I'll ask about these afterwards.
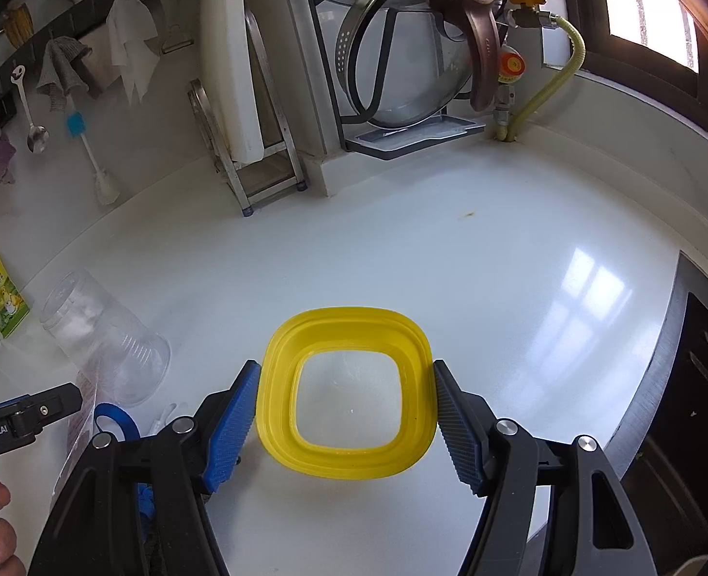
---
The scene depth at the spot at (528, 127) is 338 millimeters.
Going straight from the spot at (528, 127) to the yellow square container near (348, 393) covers 434 millimeters.
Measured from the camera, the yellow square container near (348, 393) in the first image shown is 155 millimeters away.
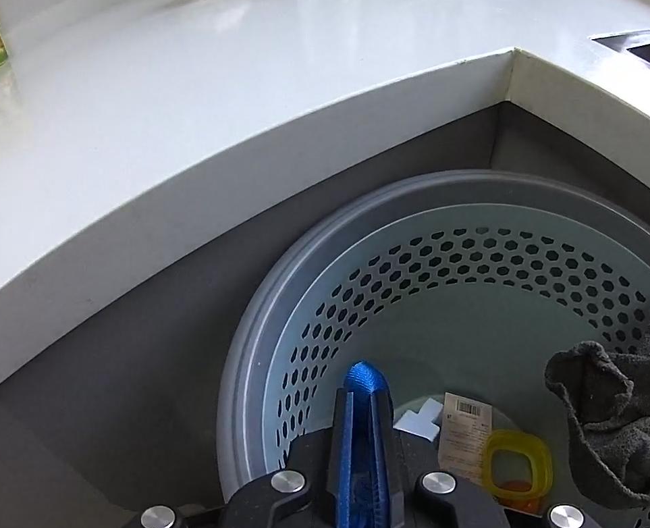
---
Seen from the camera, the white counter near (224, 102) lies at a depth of 164 millimeters.
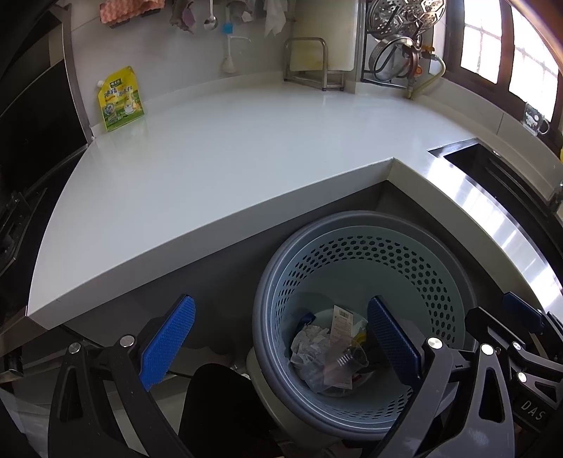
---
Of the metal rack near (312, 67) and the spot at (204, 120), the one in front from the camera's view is the spot at (204, 120).
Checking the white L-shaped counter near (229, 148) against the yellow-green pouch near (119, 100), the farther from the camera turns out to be the yellow-green pouch.
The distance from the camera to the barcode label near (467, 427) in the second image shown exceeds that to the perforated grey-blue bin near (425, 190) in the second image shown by 139 millimeters.
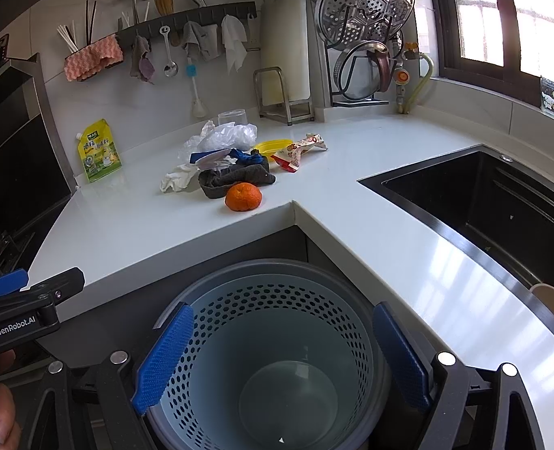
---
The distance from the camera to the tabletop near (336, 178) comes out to 336 millimeters.
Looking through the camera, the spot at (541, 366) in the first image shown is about 144 millimeters away.
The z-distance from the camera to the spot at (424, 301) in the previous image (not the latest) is 264 millimeters.
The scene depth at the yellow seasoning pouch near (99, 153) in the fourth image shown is 604 millimeters.
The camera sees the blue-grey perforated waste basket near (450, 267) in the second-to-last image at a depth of 215 millimeters.
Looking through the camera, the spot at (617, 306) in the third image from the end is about 218 millimeters away.
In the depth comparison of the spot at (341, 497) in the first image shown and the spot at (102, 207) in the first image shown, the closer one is the spot at (341, 497) in the first image shown.
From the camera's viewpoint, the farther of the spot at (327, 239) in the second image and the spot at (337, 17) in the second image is the spot at (337, 17) in the second image.
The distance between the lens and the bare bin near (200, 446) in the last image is 169 millimeters.
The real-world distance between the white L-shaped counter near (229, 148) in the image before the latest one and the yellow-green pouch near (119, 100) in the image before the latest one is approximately 490 millimeters.
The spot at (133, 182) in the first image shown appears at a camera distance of 377 millimeters.
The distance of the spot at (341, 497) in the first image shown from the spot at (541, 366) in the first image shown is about 129 millimeters.
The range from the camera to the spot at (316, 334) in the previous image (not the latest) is 372 millimeters.
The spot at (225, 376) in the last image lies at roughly 366 millimeters from the camera.
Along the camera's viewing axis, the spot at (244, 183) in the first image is 300 millimeters out.
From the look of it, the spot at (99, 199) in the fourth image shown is 464 millimeters from the camera.
